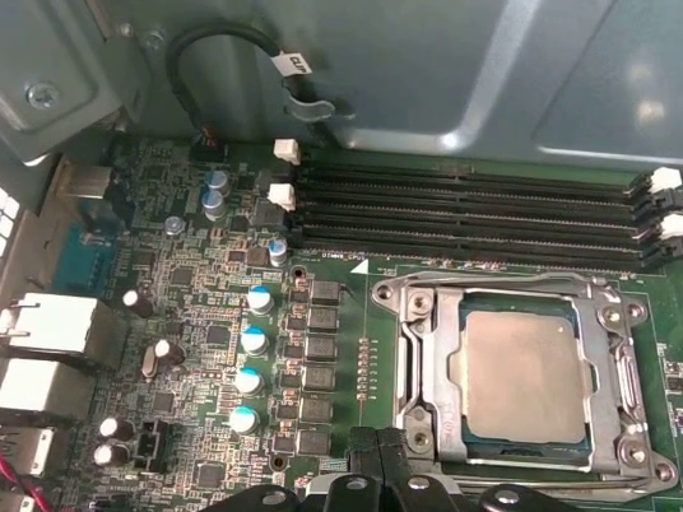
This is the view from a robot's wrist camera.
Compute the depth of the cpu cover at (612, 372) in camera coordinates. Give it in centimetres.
17.1 cm.
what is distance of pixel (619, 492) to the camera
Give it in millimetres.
160 mm.
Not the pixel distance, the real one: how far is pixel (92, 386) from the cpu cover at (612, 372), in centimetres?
17.5 cm.
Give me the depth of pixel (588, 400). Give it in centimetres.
16.7 cm.
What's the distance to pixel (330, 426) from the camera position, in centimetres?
16.8 cm.
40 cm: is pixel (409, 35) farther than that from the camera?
No.
